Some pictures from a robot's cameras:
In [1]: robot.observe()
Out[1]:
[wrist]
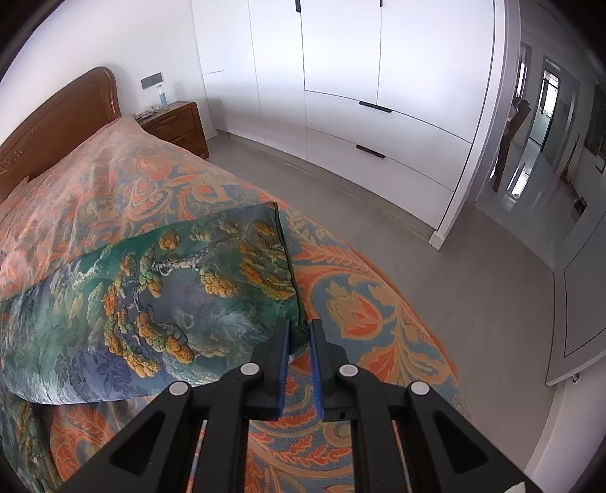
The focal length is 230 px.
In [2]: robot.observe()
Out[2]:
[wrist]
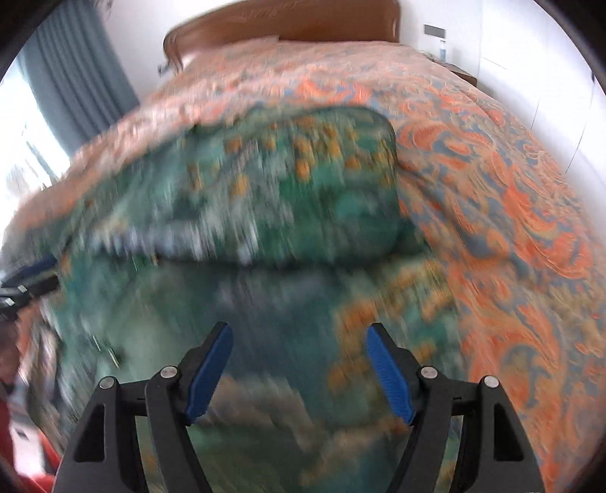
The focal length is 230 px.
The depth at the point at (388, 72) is 474 mm.
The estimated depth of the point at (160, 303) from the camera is 166 mm.
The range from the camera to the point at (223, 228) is 168 mm.
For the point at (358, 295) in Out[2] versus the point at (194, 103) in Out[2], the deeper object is the point at (194, 103) in Out[2].
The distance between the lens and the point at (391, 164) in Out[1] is 927 mm.
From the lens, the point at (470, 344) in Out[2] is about 123 mm away.
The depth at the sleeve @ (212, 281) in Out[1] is 145 mm.
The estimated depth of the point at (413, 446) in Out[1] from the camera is 46 mm.
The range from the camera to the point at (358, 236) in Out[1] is 1013 mm.
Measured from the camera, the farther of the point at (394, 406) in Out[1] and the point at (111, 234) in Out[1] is the point at (111, 234) in Out[1].
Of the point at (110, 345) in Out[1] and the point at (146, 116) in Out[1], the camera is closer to the point at (110, 345) in Out[1].
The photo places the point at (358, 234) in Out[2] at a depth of 147 mm.
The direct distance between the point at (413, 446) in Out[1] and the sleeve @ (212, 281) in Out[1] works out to 141 mm.
